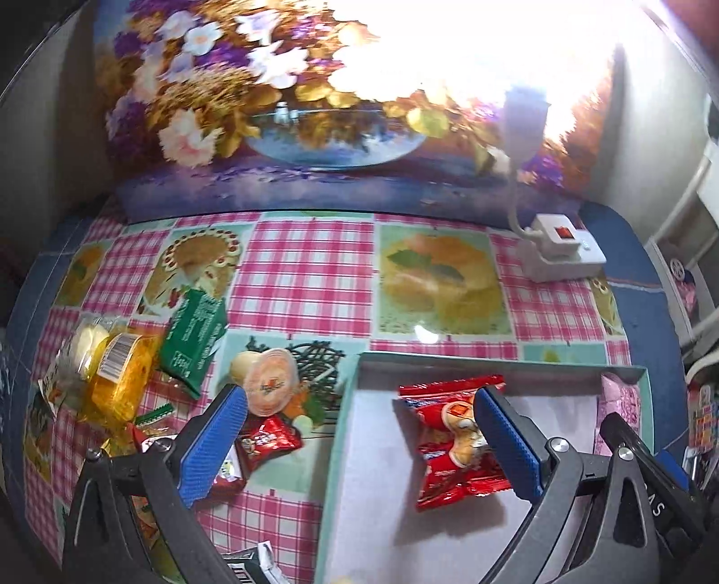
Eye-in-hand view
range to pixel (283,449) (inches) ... 6.7
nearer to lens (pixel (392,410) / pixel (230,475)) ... pixel (230,475)
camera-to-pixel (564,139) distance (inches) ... 7.0
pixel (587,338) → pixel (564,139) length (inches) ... 7.9
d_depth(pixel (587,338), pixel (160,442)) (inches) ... 5.5
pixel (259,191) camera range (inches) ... 10.3
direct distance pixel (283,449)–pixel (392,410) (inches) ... 3.2
